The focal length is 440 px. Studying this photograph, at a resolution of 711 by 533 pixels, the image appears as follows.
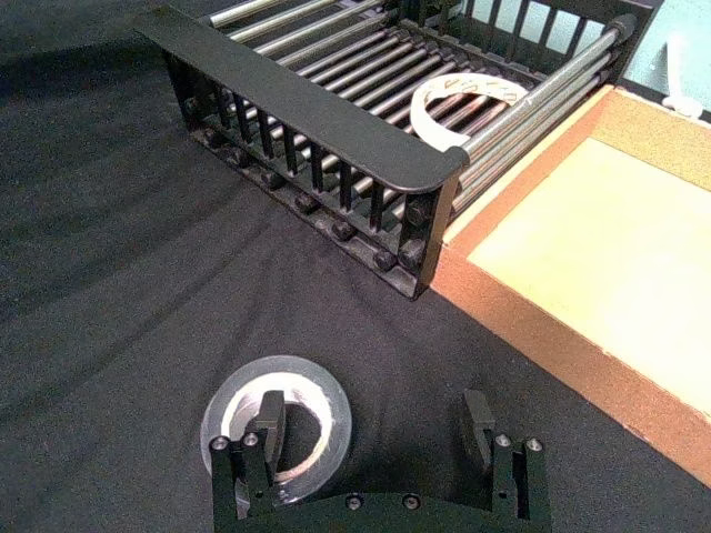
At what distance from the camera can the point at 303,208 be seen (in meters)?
0.27

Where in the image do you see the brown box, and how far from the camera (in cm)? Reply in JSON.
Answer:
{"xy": [589, 245], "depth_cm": 25.8}

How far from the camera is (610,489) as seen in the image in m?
0.18

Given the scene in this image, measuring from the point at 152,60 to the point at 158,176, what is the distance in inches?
6.58

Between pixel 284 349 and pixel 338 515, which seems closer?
pixel 338 515

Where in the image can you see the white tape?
[428,111]

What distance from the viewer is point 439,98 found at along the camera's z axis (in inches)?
13.37

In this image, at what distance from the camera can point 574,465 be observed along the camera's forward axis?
18.5cm

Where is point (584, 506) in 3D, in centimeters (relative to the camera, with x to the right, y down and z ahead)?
(9.2, 9.5, 17.6)

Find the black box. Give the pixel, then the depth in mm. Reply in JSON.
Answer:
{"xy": [301, 106], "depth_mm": 196}

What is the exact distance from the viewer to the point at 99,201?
0.924ft

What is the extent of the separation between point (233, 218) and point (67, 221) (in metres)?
0.10

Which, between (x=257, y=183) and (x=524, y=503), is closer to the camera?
(x=524, y=503)

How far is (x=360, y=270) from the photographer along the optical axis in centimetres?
24.8

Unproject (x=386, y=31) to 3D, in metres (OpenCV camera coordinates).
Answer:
(0.026, -0.223, 0.400)

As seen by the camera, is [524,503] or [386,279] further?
[386,279]

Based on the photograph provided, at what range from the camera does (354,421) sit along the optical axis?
0.645 ft

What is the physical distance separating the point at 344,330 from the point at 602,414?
127 millimetres

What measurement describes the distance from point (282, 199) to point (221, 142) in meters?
0.08

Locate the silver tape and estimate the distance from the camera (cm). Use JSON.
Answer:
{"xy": [239, 393], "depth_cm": 18.3}

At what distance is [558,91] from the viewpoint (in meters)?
0.25
